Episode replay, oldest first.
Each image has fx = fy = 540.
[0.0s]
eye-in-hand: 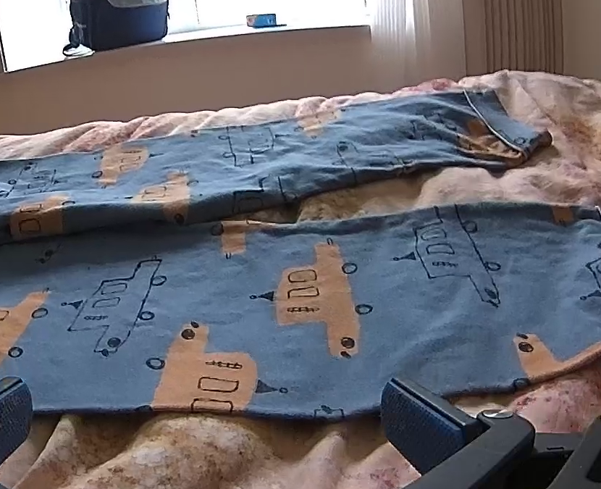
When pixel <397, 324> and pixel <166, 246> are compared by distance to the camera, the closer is pixel <397, 324>.
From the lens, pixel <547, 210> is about 0.310 m away.
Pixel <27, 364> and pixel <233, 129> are 0.323 m apart.
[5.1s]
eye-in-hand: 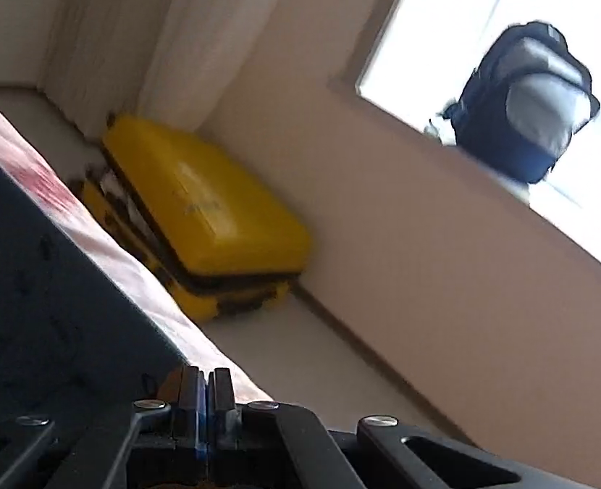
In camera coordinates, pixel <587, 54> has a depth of 1.778 m.
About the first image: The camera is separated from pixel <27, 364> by 0.203 m.
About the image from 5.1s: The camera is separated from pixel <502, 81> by 1.362 m.
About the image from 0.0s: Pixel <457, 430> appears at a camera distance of 0.098 m.
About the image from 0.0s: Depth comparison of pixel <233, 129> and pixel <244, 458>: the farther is pixel <233, 129>.
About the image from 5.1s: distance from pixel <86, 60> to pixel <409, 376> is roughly 1.674 m
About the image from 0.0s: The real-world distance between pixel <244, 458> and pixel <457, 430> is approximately 0.087 m.
